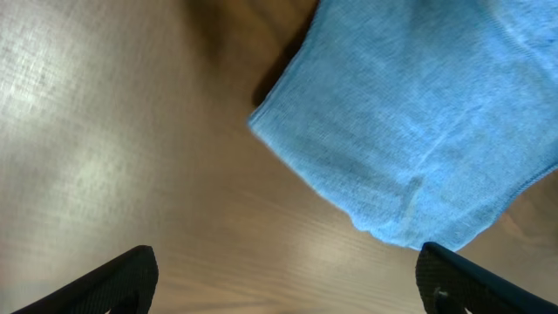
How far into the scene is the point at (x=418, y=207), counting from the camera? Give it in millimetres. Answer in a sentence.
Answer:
The camera is separated from the point at (x=418, y=207) by 253 millimetres.
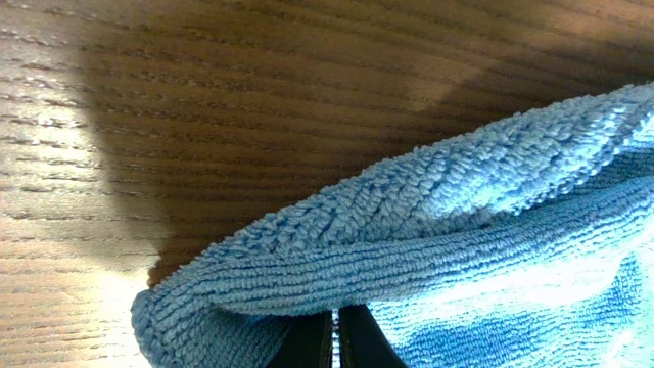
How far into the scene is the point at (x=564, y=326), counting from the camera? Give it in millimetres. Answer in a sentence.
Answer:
The camera is separated from the point at (x=564, y=326) by 118 millimetres.
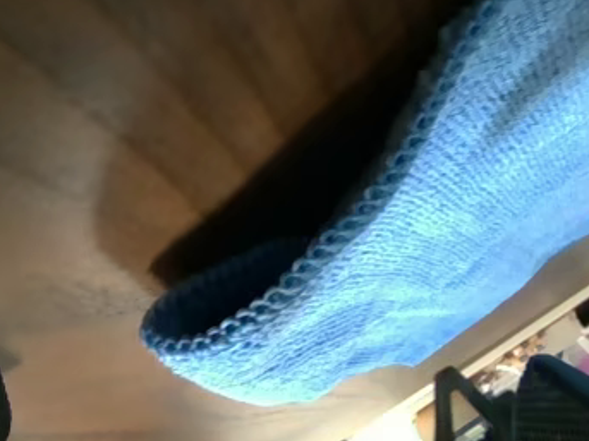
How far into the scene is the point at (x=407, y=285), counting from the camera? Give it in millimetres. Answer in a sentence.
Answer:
The camera is separated from the point at (x=407, y=285) by 180 millimetres.
